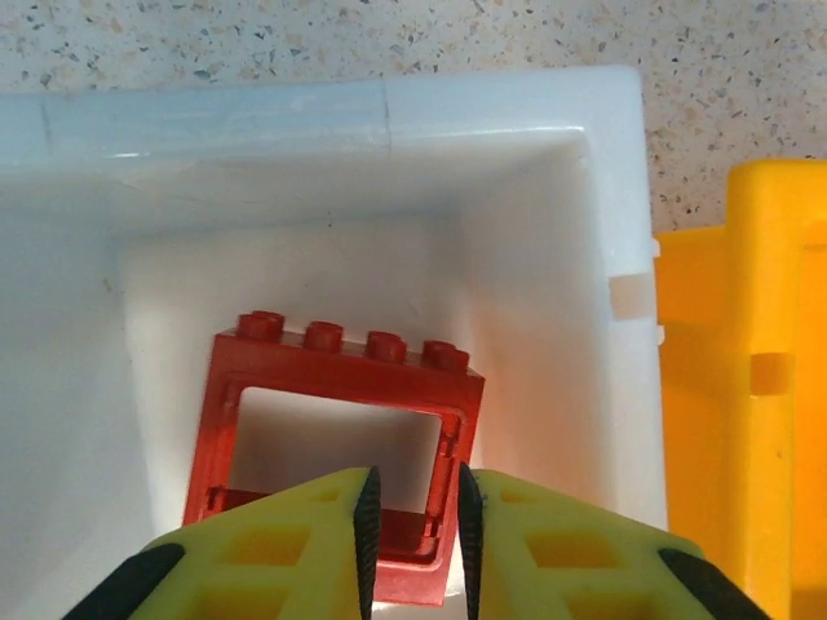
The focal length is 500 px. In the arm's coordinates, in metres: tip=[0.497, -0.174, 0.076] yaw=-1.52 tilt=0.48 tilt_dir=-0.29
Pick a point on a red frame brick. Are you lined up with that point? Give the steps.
Red frame brick: at (343, 375)
Spot straight below the gripper: (388, 420)
Offset right in the image ≈ -0.014 m
Offset up in the image ≈ 0.018 m
Image right, in the arm's axes = (cos(yaw), sin(yaw)) = (cos(-1.52), sin(-1.52)) = (0.051, -0.999)
Image up, in the arm's axes = (-sin(yaw), cos(yaw)) = (0.999, 0.051)
Move = offset right · image right + offset up · image up = -0.014 · (0.051, -0.999) + 0.018 · (0.999, 0.051) = (0.017, 0.015) m
Goal = tip + move = (0.497, -0.174) + (0.017, 0.015) = (0.514, -0.159) m
Length of the move = √(0.017² + 0.015²) = 0.023 m
Lined up (within 0.02 m)? 0.023 ≥ 0.02, so no
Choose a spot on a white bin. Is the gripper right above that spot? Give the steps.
White bin: at (543, 258)
Spot straight below the gripper: (388, 420)
Offset right in the image ≈ 0.021 m
Offset up in the image ≈ 0.043 m
Image right, in the arm's axes = (cos(yaw), sin(yaw)) = (cos(-1.52), sin(-1.52)) = (0.051, -0.999)
Image up, in the arm's axes = (-sin(yaw), cos(yaw)) = (0.999, 0.051)
Move = offset right · image right + offset up · image up = 0.021 · (0.051, -0.999) + 0.043 · (0.999, 0.051) = (0.044, -0.019) m
Goal = tip + move = (0.497, -0.174) + (0.044, -0.019) = (0.541, -0.193) m
Length of the move = √(0.044² + (-0.019)²) = 0.048 m
Lined up (within 0.02 m)? 0.048 ≥ 0.02, so no
